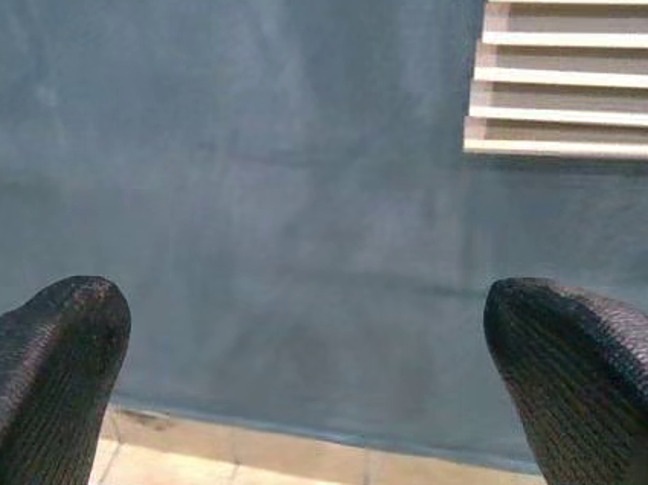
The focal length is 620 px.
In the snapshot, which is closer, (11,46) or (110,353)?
(110,353)

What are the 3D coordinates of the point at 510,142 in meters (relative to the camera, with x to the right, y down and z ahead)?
(0.140, -0.075, 0.486)

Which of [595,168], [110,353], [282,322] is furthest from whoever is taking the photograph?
[282,322]

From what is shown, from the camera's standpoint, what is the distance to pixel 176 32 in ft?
1.690

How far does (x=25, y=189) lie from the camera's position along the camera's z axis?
25.93 inches

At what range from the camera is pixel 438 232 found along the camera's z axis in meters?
0.590

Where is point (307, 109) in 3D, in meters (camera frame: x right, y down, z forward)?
(-0.016, -0.115, 0.537)

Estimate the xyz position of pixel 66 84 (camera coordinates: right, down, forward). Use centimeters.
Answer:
(-24.3, -14.9, 56.4)

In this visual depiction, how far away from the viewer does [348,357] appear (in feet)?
2.405

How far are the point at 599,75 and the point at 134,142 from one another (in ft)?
1.318

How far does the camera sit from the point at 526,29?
0.432m

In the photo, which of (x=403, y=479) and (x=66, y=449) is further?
(x=403, y=479)

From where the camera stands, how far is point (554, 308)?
0.085 meters

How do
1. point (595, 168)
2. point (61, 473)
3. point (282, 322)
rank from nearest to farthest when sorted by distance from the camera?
point (61, 473), point (595, 168), point (282, 322)

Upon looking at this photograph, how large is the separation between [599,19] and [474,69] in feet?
0.272

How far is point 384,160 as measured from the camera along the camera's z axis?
0.553 m

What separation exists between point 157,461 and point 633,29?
31.09 inches

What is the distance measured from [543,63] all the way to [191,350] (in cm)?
53.6

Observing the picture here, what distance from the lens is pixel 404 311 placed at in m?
0.664

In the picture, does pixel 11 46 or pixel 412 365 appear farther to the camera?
pixel 412 365

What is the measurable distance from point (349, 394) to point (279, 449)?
157mm

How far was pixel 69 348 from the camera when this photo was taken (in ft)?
0.249

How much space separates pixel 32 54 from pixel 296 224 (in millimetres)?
295
